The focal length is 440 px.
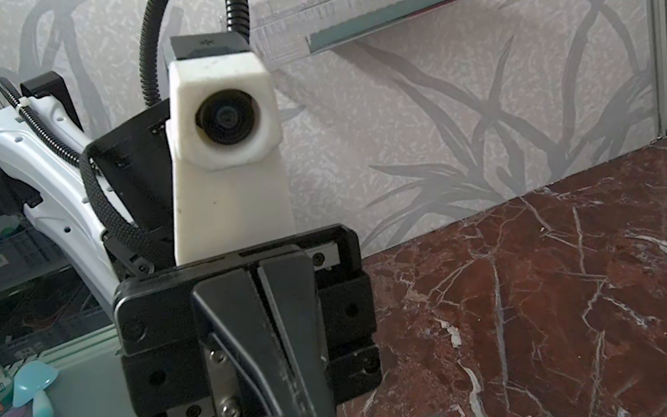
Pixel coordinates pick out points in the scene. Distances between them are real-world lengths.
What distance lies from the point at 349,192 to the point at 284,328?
65.2 centimetres

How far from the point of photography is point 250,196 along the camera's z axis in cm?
17.7

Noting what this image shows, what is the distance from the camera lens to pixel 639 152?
70.0cm

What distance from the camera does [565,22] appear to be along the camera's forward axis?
2.269 feet

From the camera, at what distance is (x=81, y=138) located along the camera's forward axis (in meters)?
0.395

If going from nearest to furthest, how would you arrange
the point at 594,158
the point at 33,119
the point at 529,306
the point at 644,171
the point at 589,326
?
the point at 33,119 < the point at 589,326 < the point at 529,306 < the point at 644,171 < the point at 594,158

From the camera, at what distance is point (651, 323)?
0.459 m

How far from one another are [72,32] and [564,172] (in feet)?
2.768

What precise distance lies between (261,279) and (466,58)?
25.44 inches

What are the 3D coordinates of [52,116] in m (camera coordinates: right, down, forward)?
(-0.249, -0.077, 0.397)

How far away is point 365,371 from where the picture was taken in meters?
0.199

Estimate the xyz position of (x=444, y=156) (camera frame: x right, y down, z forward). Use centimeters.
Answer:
(19.6, -8.7, 77.4)

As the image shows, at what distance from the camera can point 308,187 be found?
0.784m

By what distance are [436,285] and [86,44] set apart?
0.615 metres

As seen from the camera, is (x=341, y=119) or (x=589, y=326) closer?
(x=589, y=326)

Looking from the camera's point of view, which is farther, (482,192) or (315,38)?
(482,192)

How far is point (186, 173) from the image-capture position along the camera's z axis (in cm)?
16.2

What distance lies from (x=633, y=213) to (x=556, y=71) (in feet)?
0.849

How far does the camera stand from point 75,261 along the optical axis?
16.52 inches

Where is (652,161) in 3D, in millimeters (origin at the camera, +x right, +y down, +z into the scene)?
(492, -68, 667)

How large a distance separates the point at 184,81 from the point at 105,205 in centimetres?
15.7

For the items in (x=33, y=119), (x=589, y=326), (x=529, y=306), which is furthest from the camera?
(x=529, y=306)
